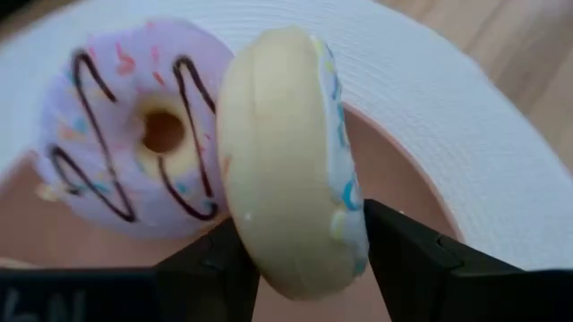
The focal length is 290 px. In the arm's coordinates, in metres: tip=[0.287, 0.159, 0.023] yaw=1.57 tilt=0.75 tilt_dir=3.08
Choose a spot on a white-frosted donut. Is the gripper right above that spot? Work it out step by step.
White-frosted donut: pixel (291, 165)
Where the gripper would land: (315, 214)
Gap right in the picture ≈ -0.012 m
Gap up in the picture ≈ 0.001 m
Picture right, in the arm's axes = (cos(yaw), sin(yaw)) = (cos(1.57), sin(1.57)) = (0.001, 1.000)
Picture up, in the arm's axes = (-sin(yaw), cos(yaw)) = (-1.000, 0.001)
Move = gap right × picture right + gap up × picture up = -0.012 × (0.001, 1.000) + 0.001 × (-1.000, 0.001) = (-0.001, -0.012) m
New position = tip + move = (0.287, 0.159) + (-0.001, -0.012) = (0.286, 0.147) m
Distance to move = √((-0.001)² + (-0.012)²) = 0.012 m
Lined up (within 0.02 m)? 0.012 < 0.02, so yes
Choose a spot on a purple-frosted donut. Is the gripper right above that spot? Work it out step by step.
Purple-frosted donut: pixel (135, 134)
Where the gripper would land: (315, 214)
Gap right in the picture ≈ -0.063 m
Gap up in the picture ≈ 0.022 m
Picture right, in the arm's axes = (cos(yaw), sin(yaw)) = (cos(1.57), sin(1.57)) = (0.001, 1.000)
Picture up, in the arm's axes = (-sin(yaw), cos(yaw)) = (-1.000, 0.001)
Move = gap right × picture right + gap up × picture up = -0.063 × (0.001, 1.000) + 0.022 × (-1.000, 0.001) = (-0.022, -0.063) m
New position = tip + move = (0.287, 0.159) + (-0.022, -0.063) = (0.265, 0.096) m
Distance to move = √((-0.022)² + (-0.063)²) = 0.067 m
Lined up (within 0.02 m)? 0.067 ≥ 0.02, so no
